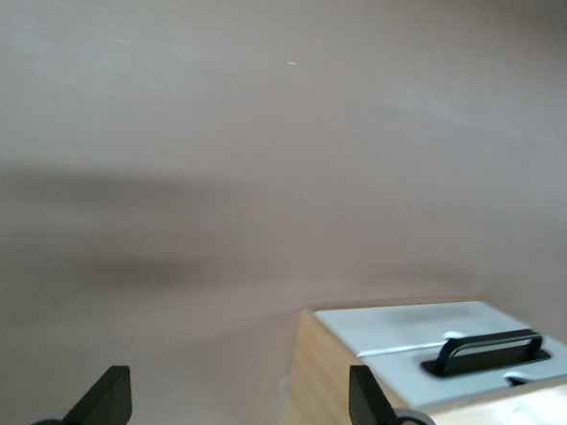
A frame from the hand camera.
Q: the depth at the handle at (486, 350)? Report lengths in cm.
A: Roughly 40.1 centimeters.
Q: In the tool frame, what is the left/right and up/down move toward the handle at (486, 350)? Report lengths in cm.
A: Right: 25.3 centimeters; down: 8.7 centimeters.
